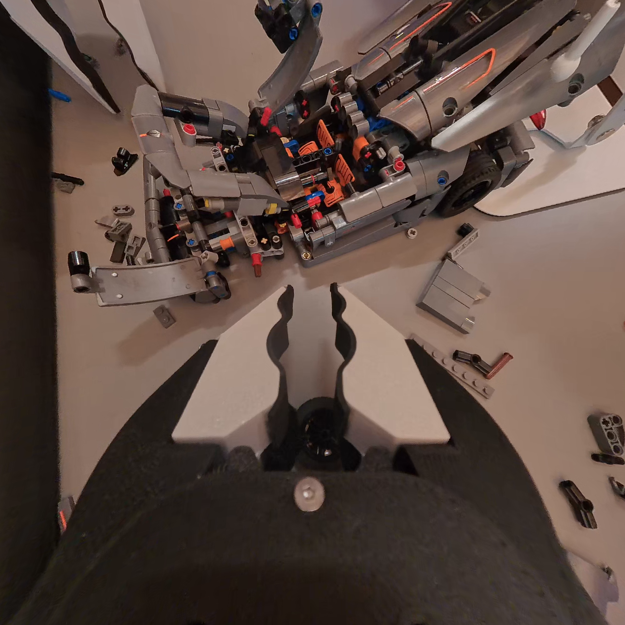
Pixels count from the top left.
* **range to the point at [481, 83]:** 14 centimeters
* **the point at [466, 471] vs the point at [325, 453] closest:** The point at [466, 471]
* **the point at [373, 376]/the point at [304, 55] closer to camera:** The point at [373, 376]
